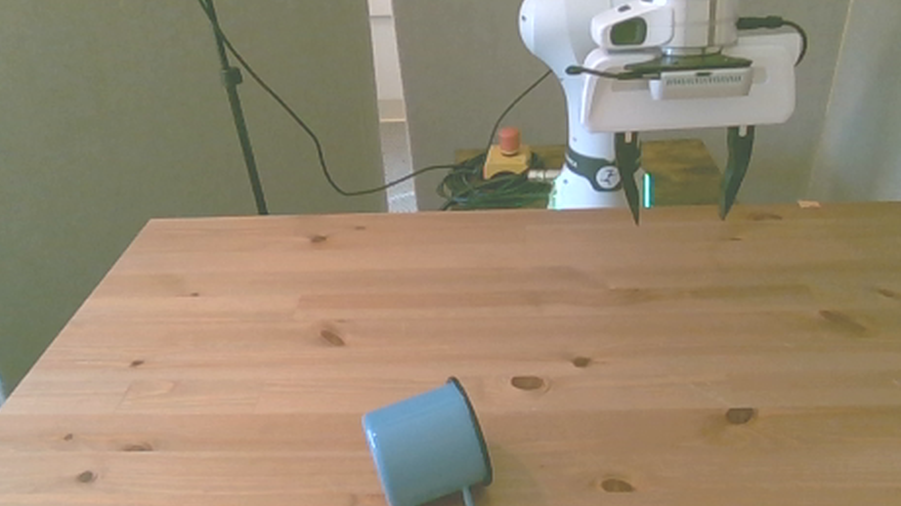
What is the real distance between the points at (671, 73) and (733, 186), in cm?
13.2
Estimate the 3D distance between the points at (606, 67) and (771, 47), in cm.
14.6
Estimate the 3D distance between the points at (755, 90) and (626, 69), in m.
0.120
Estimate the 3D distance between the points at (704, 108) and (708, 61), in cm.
4.6
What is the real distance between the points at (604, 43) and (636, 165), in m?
0.126
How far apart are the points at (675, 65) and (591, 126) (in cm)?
9.1
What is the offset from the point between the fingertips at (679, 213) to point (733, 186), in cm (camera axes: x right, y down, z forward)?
4.7, -2.5, -2.6
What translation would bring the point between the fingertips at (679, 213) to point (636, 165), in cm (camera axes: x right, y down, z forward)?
-5.0, -4.5, -3.4
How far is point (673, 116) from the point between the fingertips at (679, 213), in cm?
10.9
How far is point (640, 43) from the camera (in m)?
0.667
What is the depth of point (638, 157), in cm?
73.7
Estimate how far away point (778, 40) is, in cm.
68.7
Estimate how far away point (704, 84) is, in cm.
69.8
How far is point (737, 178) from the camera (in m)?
0.744
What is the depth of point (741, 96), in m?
0.702
